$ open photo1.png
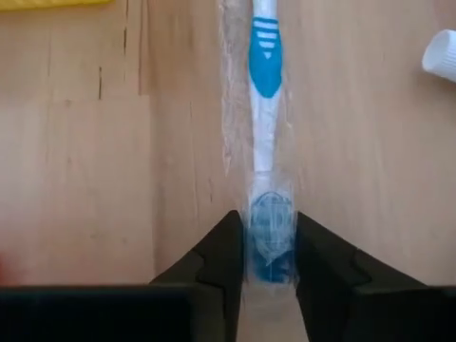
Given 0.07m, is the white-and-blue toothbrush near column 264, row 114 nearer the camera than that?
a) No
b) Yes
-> a)
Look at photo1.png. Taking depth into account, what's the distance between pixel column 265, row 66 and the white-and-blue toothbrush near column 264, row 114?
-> 0.018m
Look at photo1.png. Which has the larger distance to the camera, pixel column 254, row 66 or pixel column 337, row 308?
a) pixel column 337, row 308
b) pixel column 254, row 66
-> b)
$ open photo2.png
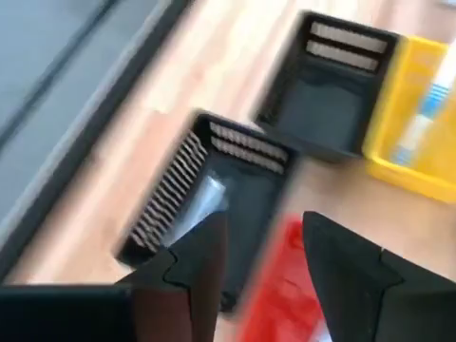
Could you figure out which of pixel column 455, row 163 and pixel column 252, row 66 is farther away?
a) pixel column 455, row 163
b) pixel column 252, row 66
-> b)
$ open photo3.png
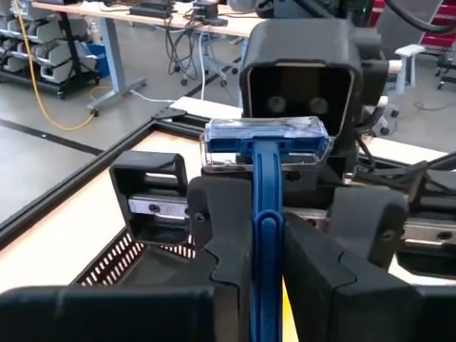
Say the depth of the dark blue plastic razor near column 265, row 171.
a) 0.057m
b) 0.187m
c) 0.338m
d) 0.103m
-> d)
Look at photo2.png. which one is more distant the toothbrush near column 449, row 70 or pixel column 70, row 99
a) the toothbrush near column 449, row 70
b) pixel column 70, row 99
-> b)
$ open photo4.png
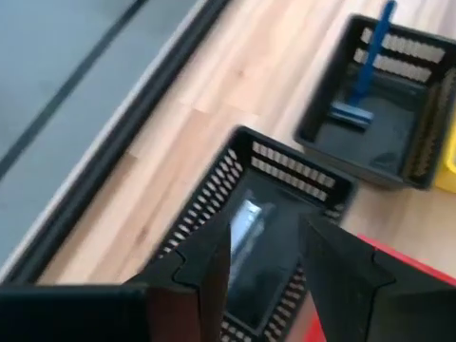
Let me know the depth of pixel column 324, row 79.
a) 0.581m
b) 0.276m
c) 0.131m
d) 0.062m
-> b)
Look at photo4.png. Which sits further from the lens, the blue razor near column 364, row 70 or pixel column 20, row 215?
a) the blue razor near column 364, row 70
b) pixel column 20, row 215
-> b)
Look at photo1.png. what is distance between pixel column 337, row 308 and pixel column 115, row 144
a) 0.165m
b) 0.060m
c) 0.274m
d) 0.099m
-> d)
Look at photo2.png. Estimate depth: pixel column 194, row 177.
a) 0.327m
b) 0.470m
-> a)
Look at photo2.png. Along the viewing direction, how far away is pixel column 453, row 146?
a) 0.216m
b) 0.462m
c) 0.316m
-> c)
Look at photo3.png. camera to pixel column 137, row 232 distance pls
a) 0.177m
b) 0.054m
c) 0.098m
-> a)
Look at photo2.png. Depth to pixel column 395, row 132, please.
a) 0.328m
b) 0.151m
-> a)
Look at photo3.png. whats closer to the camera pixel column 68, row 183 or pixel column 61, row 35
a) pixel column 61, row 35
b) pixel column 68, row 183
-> b)
